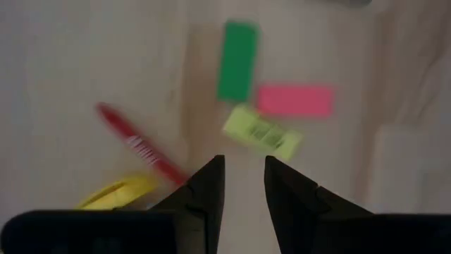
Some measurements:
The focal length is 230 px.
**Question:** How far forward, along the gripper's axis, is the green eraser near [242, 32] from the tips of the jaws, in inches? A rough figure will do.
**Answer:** The green eraser near [242, 32] is 2 in ahead.

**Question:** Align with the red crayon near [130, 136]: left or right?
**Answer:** Left, that's it.

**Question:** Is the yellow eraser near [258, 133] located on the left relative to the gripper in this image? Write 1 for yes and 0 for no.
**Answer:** 0

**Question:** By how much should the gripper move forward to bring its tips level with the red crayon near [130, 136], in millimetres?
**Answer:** 35 mm.

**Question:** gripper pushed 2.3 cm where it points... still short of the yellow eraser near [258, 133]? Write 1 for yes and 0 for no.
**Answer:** 1

